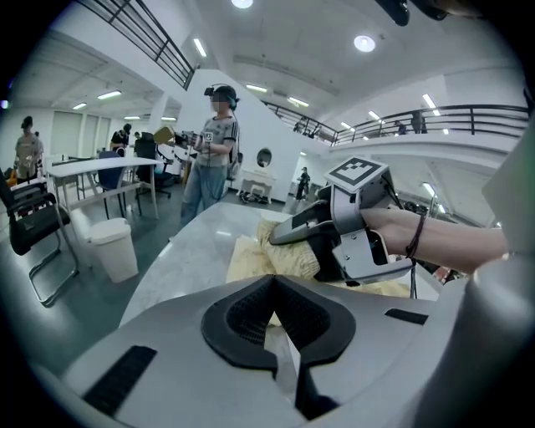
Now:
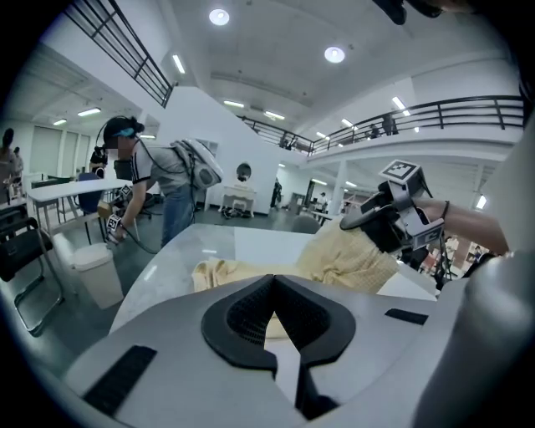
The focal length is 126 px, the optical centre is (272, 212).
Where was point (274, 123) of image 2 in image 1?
[298, 109]
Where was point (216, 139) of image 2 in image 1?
[238, 123]
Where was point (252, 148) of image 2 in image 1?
[274, 134]
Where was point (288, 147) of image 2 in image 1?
[311, 135]
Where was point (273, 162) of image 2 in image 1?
[295, 150]
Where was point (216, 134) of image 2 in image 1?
[237, 118]
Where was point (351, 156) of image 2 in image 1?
[376, 151]
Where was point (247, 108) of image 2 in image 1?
[270, 93]
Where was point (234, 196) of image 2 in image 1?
[253, 181]
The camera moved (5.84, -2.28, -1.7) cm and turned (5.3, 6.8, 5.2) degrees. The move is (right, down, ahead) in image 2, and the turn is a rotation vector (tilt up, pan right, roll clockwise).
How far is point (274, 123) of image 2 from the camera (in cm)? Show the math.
Same point in image 1: (298, 109)
Lens distortion: too large to triangulate
Estimated depth: about 718.3 cm
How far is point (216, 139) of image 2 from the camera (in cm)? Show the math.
Same point in image 1: (238, 123)
Lens distortion: too large to triangulate
Estimated depth: about 319.8 cm
